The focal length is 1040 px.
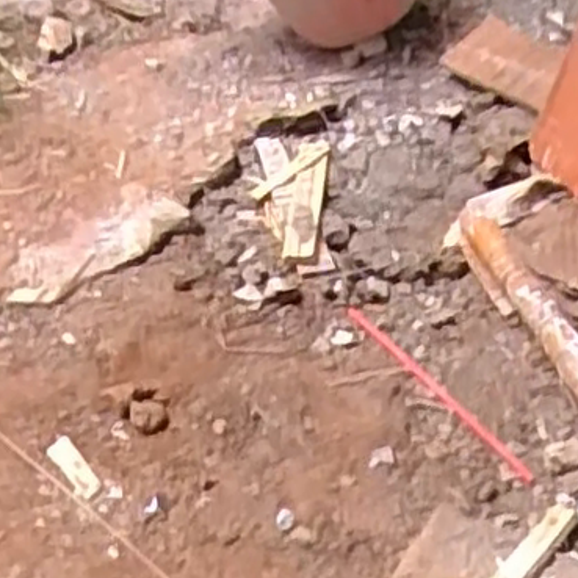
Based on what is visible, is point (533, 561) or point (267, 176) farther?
point (267, 176)

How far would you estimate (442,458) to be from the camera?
892 millimetres

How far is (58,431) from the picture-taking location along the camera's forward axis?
3.069ft

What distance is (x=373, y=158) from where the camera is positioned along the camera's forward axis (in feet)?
3.83

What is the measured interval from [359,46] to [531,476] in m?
0.68

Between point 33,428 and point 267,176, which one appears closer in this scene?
point 33,428

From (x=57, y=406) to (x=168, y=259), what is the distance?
0.20 meters

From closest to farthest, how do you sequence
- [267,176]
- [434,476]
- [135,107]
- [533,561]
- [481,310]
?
[533,561]
[434,476]
[481,310]
[267,176]
[135,107]

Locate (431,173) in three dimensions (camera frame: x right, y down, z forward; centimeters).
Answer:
(15.6, -12.7, 114.0)

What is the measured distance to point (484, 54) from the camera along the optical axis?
1245 mm

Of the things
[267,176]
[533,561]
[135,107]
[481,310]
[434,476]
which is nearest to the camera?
[533,561]

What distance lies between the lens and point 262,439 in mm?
906

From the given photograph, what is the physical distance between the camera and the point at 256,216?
3.679 ft

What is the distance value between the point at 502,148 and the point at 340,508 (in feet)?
1.58

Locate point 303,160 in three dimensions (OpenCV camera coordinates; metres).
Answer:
(0.016, -0.143, 1.162)

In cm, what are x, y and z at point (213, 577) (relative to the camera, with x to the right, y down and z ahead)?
(-5.9, 22.7, 82.3)

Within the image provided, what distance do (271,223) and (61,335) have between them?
0.826ft

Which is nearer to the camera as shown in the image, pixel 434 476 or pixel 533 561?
pixel 533 561

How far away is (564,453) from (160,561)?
1.158 feet

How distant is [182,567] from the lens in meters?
0.83

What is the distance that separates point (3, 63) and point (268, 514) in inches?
30.36

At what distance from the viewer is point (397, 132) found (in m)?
1.21

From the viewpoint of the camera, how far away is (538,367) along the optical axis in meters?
0.96
